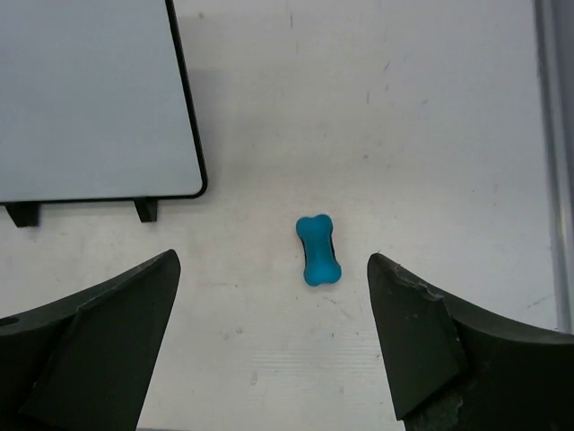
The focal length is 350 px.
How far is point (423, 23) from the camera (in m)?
0.404
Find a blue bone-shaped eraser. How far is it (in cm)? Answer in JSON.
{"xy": [314, 229], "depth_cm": 36.1}
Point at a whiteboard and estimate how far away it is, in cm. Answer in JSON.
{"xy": [99, 120], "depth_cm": 33.7}
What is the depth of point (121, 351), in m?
0.100
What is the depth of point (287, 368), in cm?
37.2
